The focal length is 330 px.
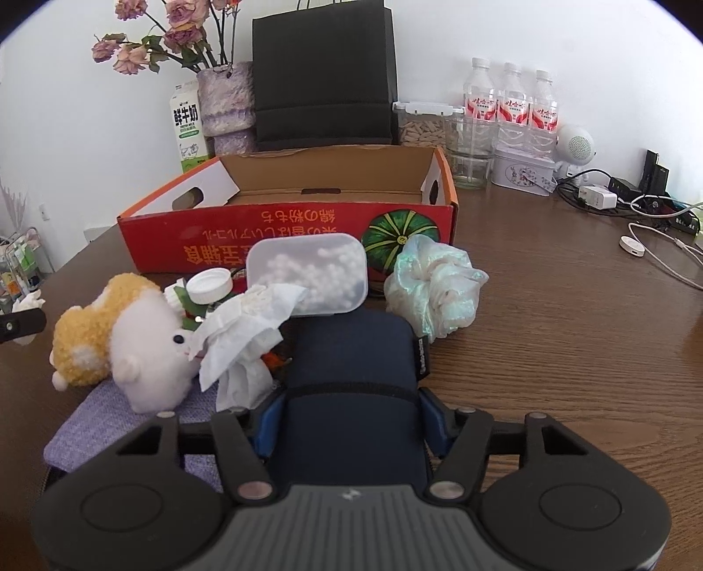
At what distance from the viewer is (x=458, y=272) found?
0.186 meters

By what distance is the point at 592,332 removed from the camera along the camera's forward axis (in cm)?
21.2

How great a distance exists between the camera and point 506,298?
0.249 m

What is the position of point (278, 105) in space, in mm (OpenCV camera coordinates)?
(-135, -388, 496)

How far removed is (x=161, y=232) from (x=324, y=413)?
25.9 cm

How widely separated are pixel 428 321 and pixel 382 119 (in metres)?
0.441

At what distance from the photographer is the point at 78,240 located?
1.033 meters

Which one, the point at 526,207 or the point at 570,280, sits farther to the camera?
the point at 526,207

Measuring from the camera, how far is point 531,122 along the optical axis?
1.494 ft

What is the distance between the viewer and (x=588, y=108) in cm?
42.1

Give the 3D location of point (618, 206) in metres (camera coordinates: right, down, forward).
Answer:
(0.488, -0.203, 0.425)

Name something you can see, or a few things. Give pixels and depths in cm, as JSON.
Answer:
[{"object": "white-capped bottle", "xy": [209, 286], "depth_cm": 18.8}, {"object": "open red cardboard box", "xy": [285, 217], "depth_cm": 24.2}, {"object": "iridescent scrunchie", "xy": [433, 286], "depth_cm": 18.3}, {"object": "lavender cloth", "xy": [110, 422], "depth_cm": 15.2}, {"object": "tin", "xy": [521, 169], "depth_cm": 44.5}, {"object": "dark blue pouch", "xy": [352, 352], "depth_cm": 14.2}]

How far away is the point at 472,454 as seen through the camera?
68 mm

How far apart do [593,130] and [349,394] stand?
0.719 m

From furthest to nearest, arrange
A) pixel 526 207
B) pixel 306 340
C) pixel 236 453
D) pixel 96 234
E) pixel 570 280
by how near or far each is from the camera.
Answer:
pixel 96 234 > pixel 526 207 > pixel 570 280 > pixel 306 340 > pixel 236 453

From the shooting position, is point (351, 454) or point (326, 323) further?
point (326, 323)

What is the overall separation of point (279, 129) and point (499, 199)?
1.337ft

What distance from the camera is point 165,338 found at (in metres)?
0.163
